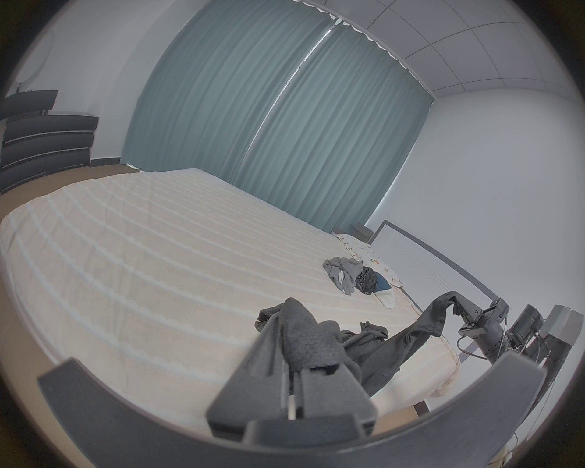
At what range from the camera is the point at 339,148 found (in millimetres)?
1566

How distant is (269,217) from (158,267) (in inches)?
31.37

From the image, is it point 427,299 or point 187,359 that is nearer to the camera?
point 187,359

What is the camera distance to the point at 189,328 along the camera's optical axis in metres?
0.23

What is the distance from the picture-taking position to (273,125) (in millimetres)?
1404

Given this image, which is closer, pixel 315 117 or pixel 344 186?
pixel 315 117

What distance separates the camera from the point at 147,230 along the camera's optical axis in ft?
1.15

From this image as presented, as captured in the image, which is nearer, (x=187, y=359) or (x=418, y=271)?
(x=187, y=359)

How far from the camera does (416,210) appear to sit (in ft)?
4.32

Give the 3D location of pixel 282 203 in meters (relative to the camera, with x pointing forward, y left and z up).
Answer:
(1.749, 0.103, 0.347)

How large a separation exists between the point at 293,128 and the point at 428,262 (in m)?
1.75

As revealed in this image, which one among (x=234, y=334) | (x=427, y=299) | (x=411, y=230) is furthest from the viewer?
(x=411, y=230)

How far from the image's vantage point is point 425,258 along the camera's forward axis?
3.456 feet

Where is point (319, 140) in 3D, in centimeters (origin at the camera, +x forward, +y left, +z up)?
(150.8, -29.4, 99.2)

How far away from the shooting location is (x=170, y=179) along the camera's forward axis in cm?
73.4

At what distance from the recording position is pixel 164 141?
1.30m

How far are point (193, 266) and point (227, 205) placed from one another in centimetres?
56.2

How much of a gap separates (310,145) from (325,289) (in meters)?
1.47

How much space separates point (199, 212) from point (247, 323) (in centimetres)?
49.9

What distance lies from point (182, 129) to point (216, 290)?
6.062 ft

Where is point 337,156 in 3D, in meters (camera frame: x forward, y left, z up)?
(1.597, -0.500, 0.853)

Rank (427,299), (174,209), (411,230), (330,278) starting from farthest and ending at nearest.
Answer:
(411,230) > (427,299) > (330,278) > (174,209)

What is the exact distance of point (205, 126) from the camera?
1311mm
